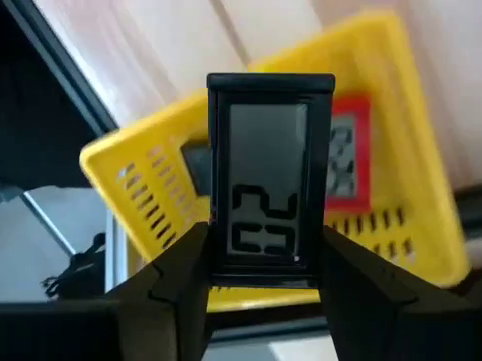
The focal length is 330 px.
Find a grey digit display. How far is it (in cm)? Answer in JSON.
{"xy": [266, 125], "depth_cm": 8.9}
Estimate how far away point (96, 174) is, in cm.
16.8
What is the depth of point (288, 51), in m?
0.113
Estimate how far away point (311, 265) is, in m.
0.096
